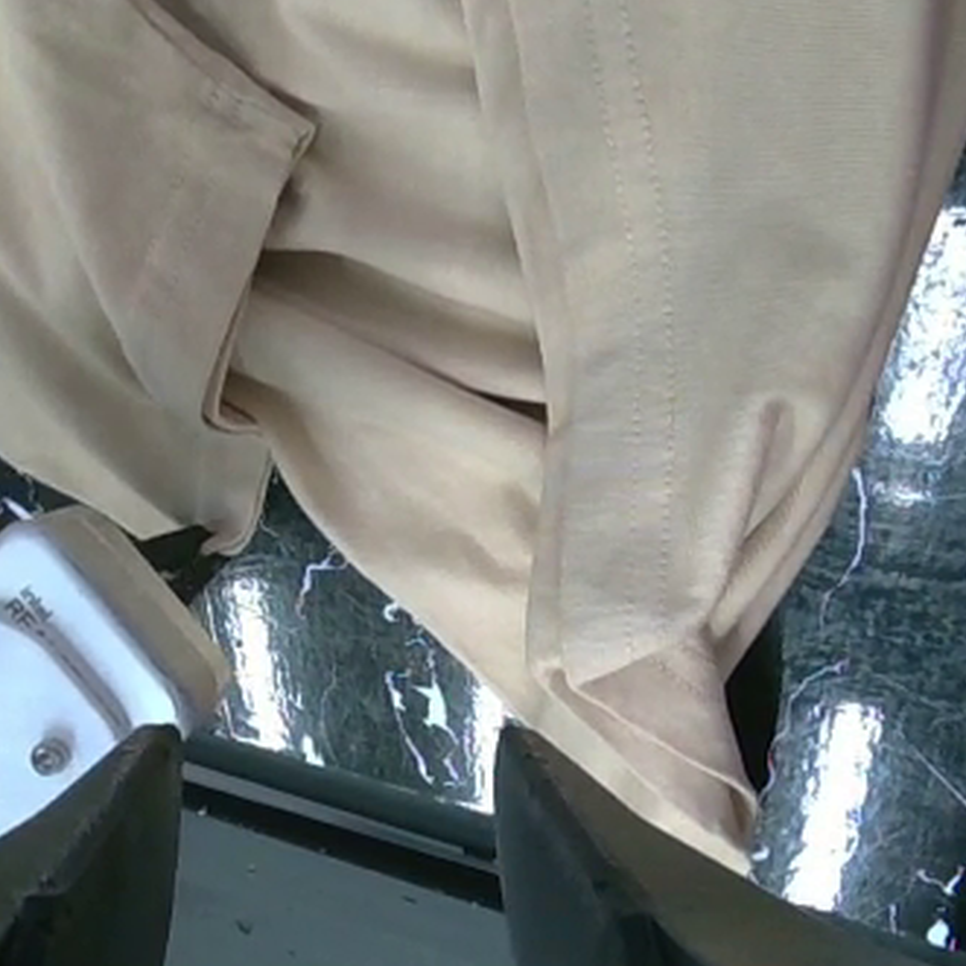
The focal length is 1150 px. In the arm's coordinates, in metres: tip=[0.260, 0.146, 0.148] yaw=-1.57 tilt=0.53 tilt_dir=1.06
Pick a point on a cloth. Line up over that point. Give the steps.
Cloth: pixel (500, 208)
Going straight down, the gripper lands at: (599, 400)
Offset right in the image ~ -0.030 m
Offset up in the image ~ 0.031 m
Image right, in the arm's axes = (cos(yaw), sin(yaw)) = (cos(-1.57), sin(-1.57)) = (0.001, -1.000)
Image up, in the arm's axes = (-sin(yaw), cos(yaw)) = (1.000, 0.001)
Move = offset right * image right + offset up * image up = -0.030 * (0.001, -1.000) + 0.031 * (1.000, 0.001) = (0.031, 0.030) m
Target = tip + move = (0.260, 0.146) + (0.031, 0.030) = (0.291, 0.176) m
Distance to move = sqrt(0.031**2 + 0.030**2) = 0.043 m
Lined up before moving (within 0.02 m)? 0.043 >= 0.02, so no
